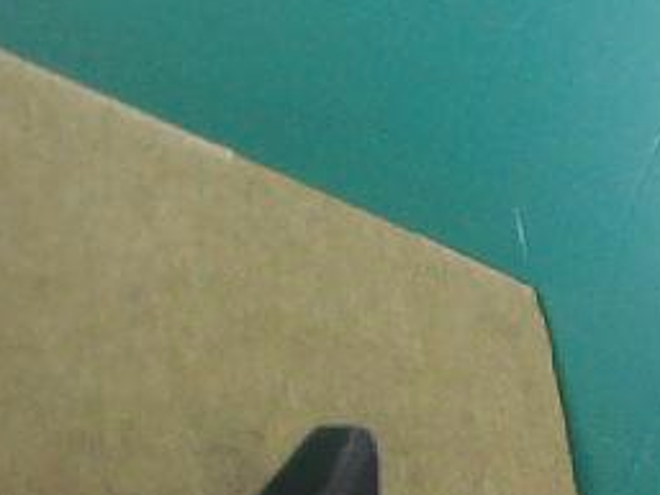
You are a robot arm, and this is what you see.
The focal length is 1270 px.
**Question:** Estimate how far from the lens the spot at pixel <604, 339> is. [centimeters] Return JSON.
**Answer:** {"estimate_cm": 26.3}

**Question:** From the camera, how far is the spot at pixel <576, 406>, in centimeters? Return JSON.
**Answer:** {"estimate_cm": 26.5}

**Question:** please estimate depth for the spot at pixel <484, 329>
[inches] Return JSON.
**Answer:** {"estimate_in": 9.2}

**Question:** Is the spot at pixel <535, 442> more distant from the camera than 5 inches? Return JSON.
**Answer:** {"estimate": true}

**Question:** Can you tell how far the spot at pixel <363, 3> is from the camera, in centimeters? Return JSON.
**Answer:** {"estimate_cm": 29.6}

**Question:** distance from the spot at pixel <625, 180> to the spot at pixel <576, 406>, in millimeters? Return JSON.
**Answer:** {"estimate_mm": 49}

